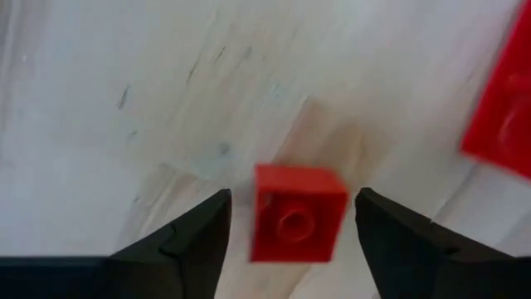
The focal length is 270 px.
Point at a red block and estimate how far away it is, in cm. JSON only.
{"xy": [301, 192], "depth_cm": 9.2}
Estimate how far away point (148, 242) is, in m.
0.065
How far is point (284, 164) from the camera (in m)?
0.110
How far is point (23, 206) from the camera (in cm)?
10.3
